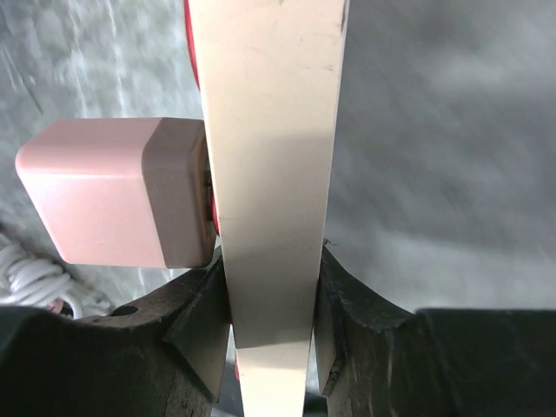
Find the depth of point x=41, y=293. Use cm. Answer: Its depth is about 31.4 centimeters.
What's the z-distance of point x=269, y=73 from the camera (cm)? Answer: 6.5 centimeters from the camera.
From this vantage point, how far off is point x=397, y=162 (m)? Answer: The depth is 0.132 meters.
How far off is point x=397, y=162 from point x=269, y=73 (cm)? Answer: It comes to 8.2 centimeters.
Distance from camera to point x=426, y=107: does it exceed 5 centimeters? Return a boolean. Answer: True
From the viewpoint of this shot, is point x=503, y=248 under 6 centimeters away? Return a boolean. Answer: False
